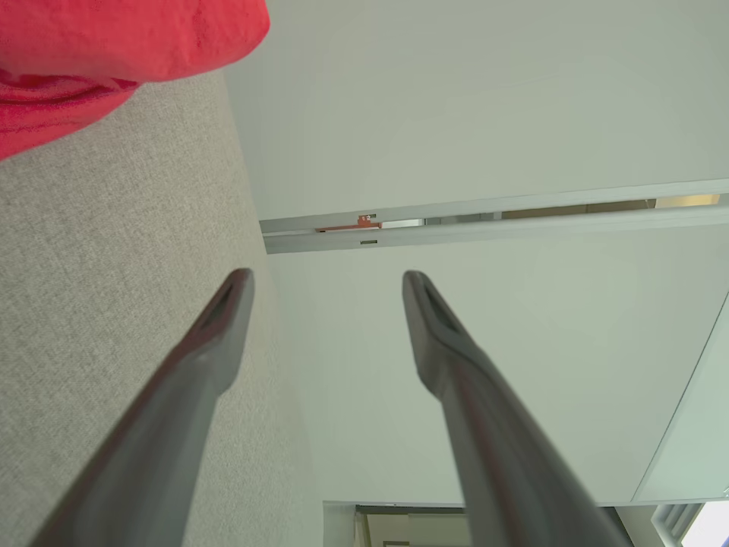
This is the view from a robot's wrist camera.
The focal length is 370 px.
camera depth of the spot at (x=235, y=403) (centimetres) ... 31.4
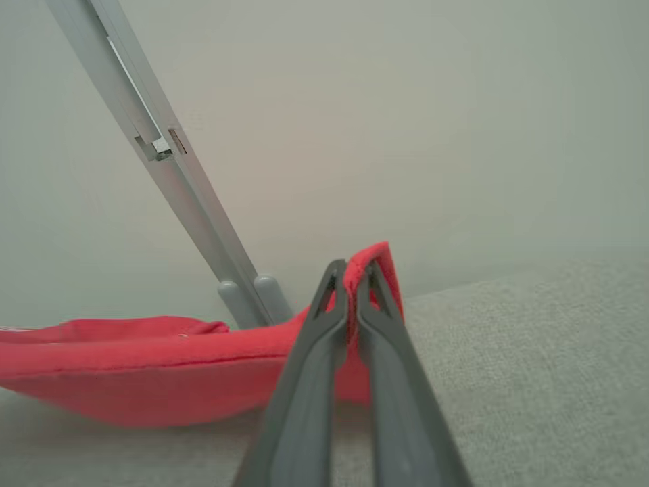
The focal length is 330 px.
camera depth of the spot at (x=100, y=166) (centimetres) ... 48.3
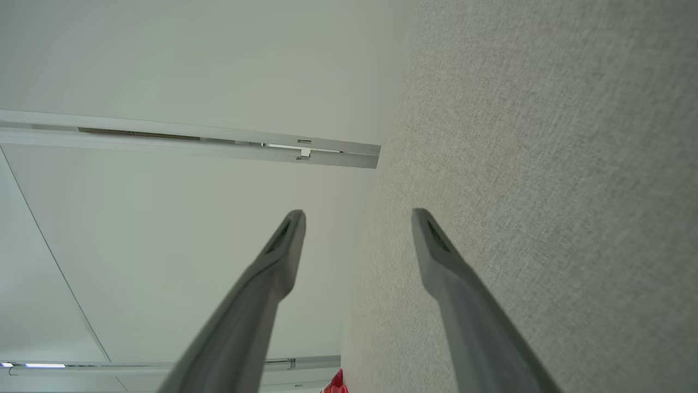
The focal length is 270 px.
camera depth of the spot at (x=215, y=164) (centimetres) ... 74.2
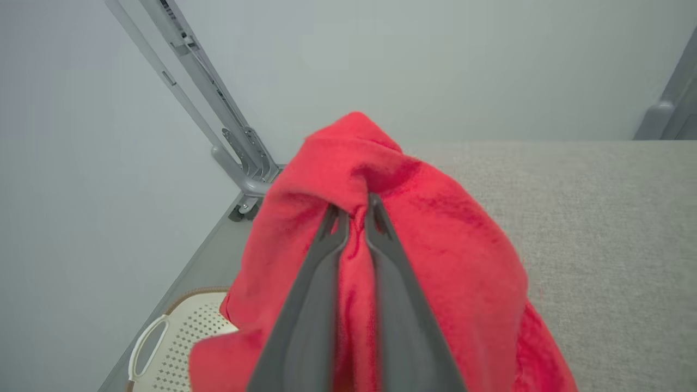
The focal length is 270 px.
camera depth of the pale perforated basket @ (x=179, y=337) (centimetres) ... 55.0
